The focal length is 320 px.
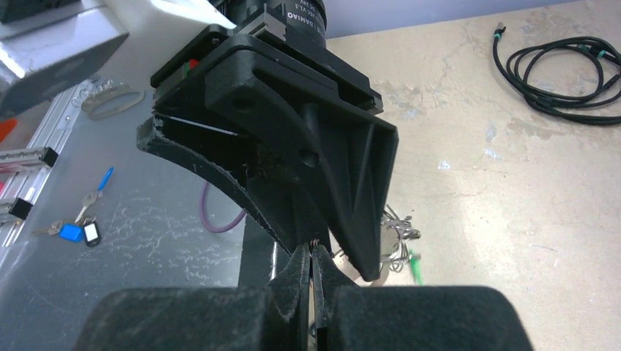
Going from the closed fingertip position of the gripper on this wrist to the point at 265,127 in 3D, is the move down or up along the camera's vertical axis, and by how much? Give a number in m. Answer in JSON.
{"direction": "up", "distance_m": 0.044}

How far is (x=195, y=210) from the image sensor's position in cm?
48.8

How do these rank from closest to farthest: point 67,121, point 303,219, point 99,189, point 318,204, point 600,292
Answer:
1. point 318,204
2. point 303,219
3. point 600,292
4. point 99,189
5. point 67,121

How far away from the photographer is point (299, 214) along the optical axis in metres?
0.174

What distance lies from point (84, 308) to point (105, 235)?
107mm

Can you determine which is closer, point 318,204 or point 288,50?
point 288,50

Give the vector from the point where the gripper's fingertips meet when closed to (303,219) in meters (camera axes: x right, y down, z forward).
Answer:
(-0.005, -0.005, 0.027)

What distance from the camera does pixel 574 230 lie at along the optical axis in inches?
15.15

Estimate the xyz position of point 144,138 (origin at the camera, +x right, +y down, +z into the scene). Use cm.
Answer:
(-7.4, -1.8, 13.7)

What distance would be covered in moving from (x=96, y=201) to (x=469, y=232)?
0.580m

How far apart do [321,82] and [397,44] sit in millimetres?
561

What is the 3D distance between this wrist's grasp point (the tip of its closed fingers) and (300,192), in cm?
3.5

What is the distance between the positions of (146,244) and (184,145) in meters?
0.402

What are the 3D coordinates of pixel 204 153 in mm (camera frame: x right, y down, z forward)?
(-51, -12, 144)

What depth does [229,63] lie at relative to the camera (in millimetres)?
100

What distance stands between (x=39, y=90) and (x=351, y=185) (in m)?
0.118

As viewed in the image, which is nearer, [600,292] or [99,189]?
[600,292]

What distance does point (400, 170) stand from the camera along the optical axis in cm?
47.0

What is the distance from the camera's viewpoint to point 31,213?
1.776ft

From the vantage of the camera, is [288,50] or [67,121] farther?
[67,121]

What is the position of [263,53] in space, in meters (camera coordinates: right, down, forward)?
(-0.017, -0.041, 0.101)

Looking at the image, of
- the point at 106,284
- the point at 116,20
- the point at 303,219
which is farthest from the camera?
the point at 106,284

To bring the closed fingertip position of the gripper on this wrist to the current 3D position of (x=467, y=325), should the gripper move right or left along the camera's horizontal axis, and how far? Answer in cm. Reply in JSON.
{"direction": "right", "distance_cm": 1.7}

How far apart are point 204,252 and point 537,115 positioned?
0.534 m

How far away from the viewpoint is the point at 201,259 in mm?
443

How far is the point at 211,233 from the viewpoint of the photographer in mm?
462

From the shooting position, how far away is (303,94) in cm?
11.6
